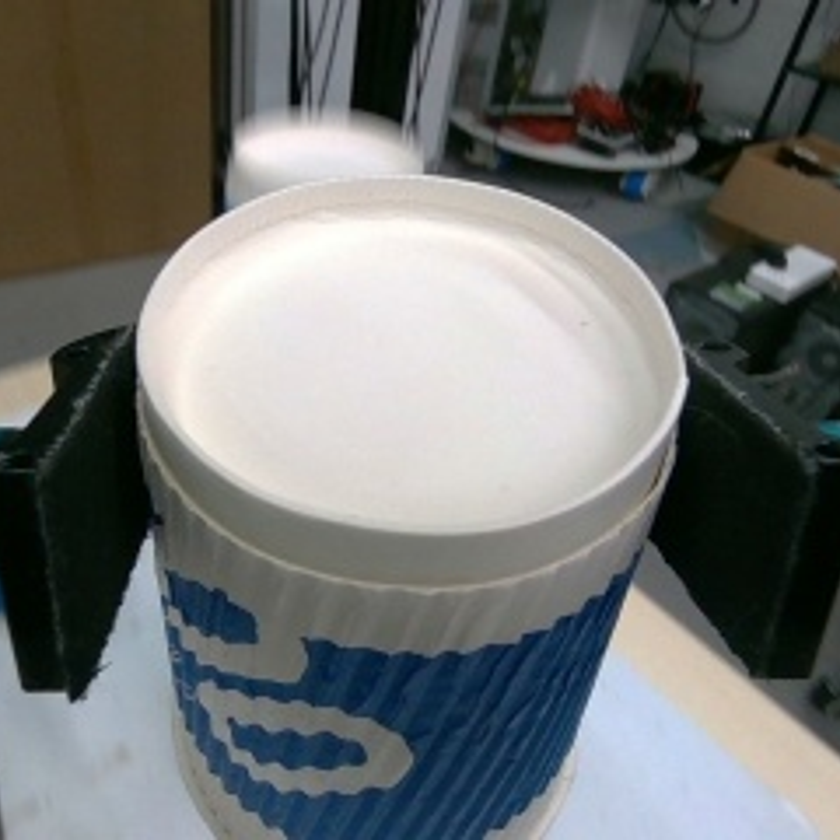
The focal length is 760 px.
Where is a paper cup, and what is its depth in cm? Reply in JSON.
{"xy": [414, 362], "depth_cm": 8.9}
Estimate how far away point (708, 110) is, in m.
3.062
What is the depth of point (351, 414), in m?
0.082
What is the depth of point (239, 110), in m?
2.025
